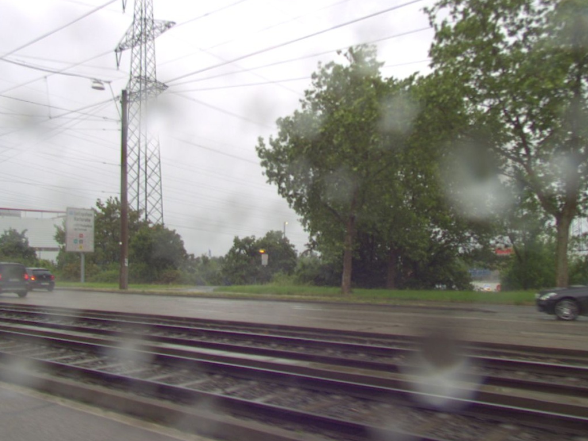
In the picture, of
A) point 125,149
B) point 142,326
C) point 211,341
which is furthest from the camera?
point 125,149

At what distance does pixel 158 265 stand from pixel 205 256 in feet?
22.9

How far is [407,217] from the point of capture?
34.7 m

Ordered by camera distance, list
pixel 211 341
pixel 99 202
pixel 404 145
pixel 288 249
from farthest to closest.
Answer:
pixel 288 249
pixel 99 202
pixel 404 145
pixel 211 341

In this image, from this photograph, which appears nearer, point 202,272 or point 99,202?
point 202,272

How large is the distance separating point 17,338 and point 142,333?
2.98 metres

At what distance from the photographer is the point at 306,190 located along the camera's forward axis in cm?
2736

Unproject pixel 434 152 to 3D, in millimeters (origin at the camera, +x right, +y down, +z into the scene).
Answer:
(5965, -2787, 25014)

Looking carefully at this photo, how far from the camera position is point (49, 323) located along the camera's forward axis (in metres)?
16.1

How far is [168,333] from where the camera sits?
13274 millimetres

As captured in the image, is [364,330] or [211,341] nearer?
[211,341]

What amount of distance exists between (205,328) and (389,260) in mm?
32460

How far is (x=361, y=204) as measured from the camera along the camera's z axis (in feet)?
89.0

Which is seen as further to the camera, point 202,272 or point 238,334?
point 202,272

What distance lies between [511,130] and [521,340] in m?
17.6

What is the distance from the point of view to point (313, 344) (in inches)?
425

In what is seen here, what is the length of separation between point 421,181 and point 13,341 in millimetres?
25535

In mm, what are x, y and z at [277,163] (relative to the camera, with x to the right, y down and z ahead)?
(-877, -2808, 29398)

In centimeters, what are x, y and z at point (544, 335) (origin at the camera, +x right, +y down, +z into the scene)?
(528, 238, 1235)

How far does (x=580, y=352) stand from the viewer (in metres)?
8.93

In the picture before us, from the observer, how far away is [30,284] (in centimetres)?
2516

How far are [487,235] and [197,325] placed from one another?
105ft

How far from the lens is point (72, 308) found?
2127 cm
